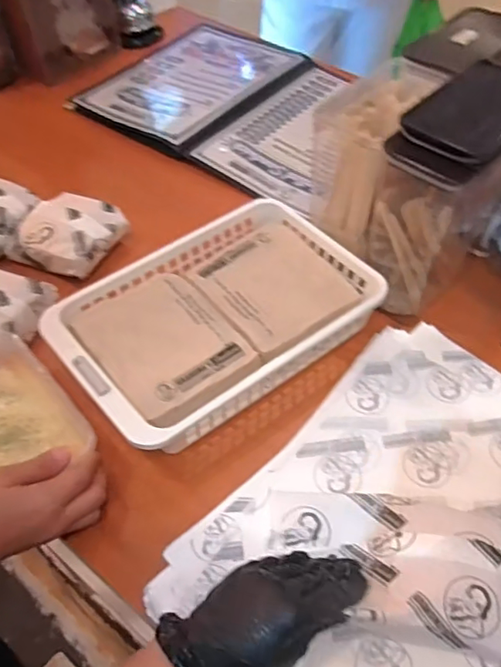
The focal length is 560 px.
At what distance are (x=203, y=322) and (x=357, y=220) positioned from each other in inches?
7.23

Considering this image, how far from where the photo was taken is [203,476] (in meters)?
0.497

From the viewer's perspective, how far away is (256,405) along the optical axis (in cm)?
53.0

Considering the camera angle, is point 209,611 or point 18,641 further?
point 18,641

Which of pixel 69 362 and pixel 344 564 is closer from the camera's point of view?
pixel 344 564

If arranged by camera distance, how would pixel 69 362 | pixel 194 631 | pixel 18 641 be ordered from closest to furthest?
pixel 194 631 < pixel 69 362 < pixel 18 641

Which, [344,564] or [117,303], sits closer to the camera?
[344,564]

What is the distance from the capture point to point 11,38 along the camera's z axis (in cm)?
92.1

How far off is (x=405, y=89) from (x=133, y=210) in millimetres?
347

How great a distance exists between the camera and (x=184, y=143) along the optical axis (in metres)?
0.816

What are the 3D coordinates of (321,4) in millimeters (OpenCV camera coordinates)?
(181, -811, 1563)

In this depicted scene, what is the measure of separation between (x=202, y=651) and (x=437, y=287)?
44.9 cm

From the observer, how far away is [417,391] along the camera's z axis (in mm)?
530

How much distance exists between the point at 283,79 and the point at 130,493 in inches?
26.88

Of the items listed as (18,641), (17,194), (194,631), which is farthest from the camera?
(18,641)

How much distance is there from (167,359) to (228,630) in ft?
0.853

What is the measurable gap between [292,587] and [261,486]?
0.391 feet

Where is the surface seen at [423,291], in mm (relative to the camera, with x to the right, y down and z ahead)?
(186, -41, 613)

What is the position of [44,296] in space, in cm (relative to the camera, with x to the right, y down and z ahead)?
(-21.4, -3.4, 60.2)

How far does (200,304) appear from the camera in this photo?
574 mm

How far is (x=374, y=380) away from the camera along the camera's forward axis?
21.12 inches

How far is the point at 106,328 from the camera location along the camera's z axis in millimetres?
553

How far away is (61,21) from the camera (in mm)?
931
